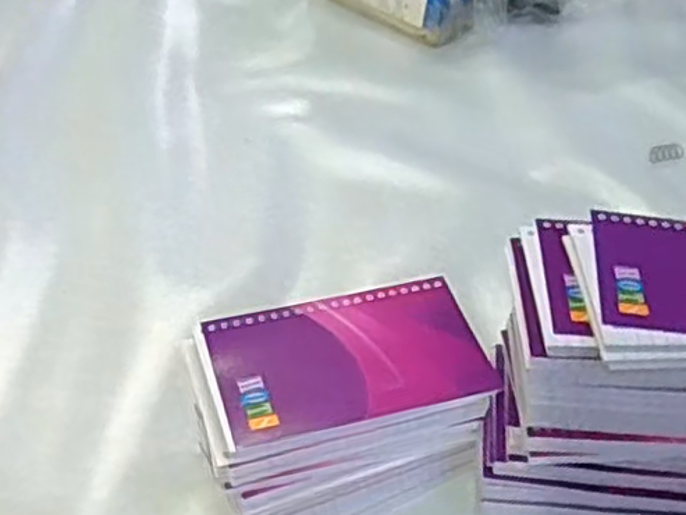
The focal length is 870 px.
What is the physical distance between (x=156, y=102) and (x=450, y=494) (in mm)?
411

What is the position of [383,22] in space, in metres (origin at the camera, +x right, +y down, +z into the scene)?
(0.039, -0.224, 0.843)

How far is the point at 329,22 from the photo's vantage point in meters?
0.836

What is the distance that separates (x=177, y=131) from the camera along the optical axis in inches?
27.25

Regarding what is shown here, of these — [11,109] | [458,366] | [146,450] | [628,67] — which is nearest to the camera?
[458,366]

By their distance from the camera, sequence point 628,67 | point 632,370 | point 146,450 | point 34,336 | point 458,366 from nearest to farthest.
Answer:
point 632,370 < point 458,366 < point 146,450 < point 34,336 < point 628,67

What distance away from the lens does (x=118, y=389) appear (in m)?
0.510

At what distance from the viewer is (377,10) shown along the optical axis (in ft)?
2.775

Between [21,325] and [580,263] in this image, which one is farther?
[21,325]

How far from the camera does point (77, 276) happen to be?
22.74 inches

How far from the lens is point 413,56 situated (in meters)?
0.803

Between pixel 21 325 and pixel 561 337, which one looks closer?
pixel 561 337

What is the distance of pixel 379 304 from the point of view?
1.464 feet

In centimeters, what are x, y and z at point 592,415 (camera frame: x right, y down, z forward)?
(11.6, 7.4, 40.3)

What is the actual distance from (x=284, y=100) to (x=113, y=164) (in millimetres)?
154

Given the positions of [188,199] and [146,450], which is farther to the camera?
[188,199]

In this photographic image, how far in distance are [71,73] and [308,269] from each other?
0.317m

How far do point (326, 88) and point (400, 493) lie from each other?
40.4 centimetres

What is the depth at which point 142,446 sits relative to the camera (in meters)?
0.485

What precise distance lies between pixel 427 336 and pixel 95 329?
0.744ft

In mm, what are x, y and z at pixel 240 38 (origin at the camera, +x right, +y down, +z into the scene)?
(-92, -197, 795)

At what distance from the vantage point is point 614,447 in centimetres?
42.2

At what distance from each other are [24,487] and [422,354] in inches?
8.60
